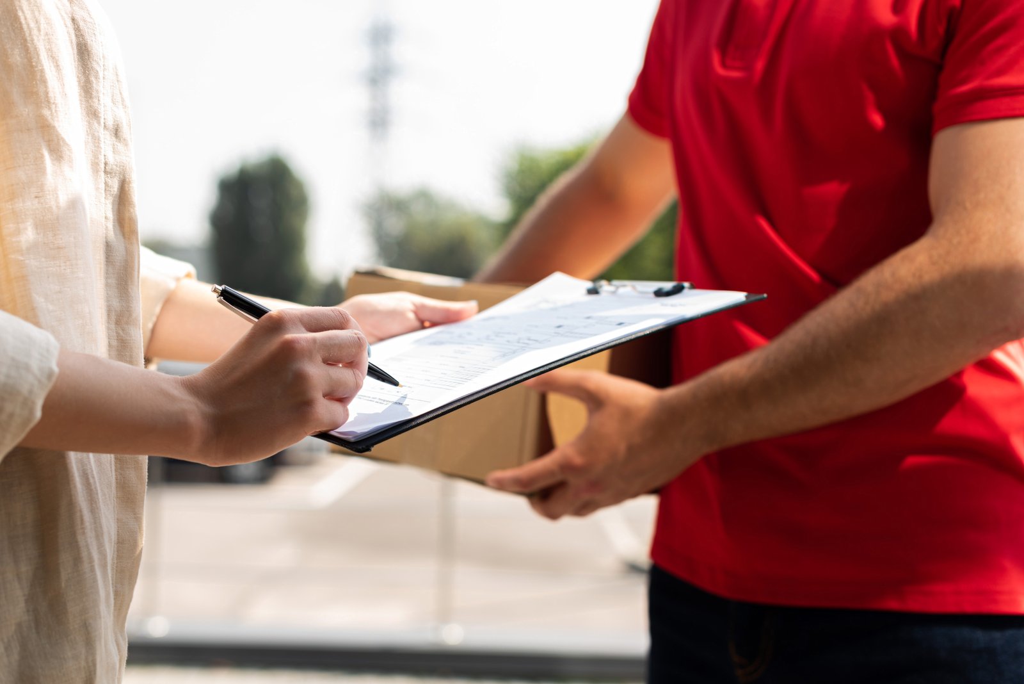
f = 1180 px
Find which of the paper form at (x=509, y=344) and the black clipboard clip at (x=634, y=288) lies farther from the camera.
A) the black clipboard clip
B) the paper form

A

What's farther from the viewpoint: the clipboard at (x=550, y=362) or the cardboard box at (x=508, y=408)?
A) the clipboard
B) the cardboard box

B

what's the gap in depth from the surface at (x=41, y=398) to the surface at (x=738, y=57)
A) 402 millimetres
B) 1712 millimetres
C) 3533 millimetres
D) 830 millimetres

A

